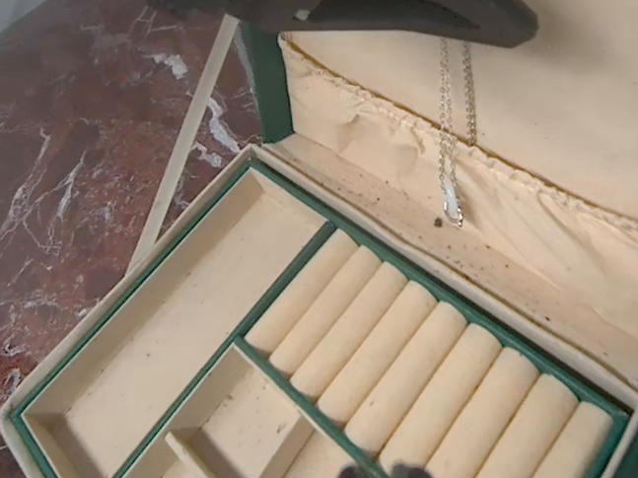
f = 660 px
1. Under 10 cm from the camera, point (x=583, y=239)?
No.
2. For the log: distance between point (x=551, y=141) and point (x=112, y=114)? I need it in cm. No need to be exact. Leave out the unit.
38
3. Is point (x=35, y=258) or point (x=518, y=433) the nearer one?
point (x=518, y=433)
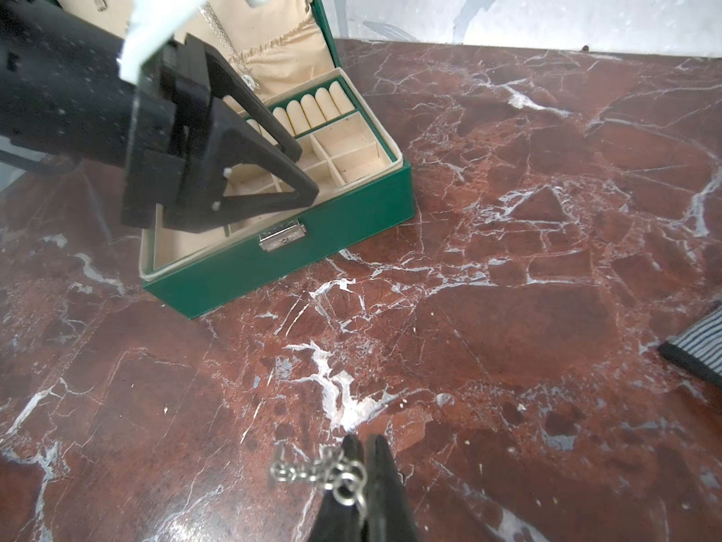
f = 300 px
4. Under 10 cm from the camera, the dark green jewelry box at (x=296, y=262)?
No.
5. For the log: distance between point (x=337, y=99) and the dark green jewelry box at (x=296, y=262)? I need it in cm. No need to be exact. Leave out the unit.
17
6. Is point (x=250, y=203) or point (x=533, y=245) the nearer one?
point (x=250, y=203)
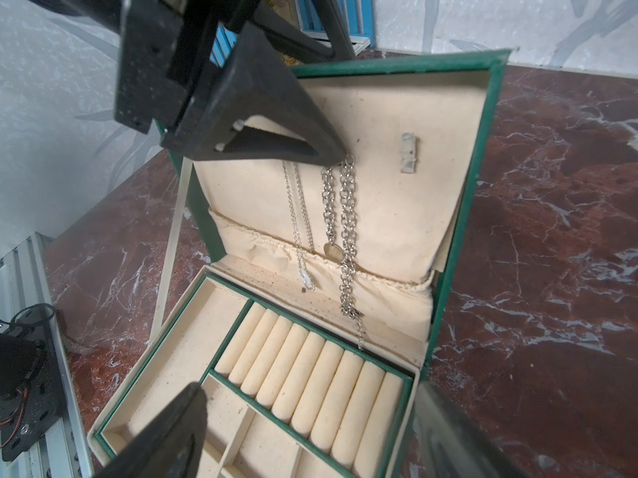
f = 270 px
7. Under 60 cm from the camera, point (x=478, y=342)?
Yes.
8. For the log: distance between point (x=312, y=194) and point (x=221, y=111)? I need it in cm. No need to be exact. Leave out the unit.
9
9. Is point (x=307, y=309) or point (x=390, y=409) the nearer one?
point (x=390, y=409)
